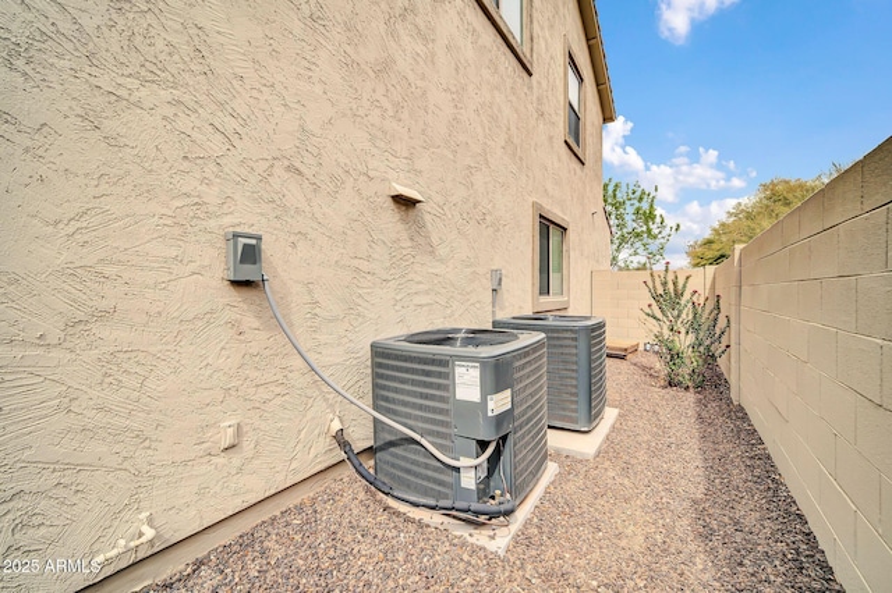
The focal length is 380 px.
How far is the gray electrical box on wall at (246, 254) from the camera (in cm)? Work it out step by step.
Edge pixels: (244, 231), (244, 283)
Physical span ≈ 26.2 cm
Apparent span = 283 - 231 = 52 px
Distance from the camera = focal length * physical span / apparent span = 380 * 26.2 / 52 = 191.5 cm
